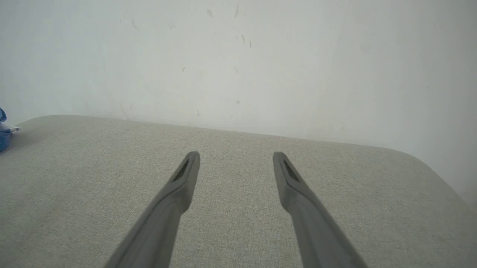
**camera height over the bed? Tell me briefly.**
The camera is at 0.214m.

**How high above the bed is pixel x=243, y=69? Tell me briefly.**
It's 0.123m up.

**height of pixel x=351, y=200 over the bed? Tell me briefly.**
It's 0.000m up.

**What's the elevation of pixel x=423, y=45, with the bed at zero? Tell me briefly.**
It's 0.212m up.

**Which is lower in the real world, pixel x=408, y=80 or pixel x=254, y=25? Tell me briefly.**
It's pixel x=408, y=80.

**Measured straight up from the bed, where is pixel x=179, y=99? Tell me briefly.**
It's 0.024m up.

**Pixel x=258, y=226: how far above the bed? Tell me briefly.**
Its height is 0.000m.

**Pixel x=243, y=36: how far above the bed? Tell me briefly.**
Its height is 0.199m.

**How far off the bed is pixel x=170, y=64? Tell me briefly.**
It's 0.124m up.

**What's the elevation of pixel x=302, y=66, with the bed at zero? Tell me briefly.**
It's 0.143m up.

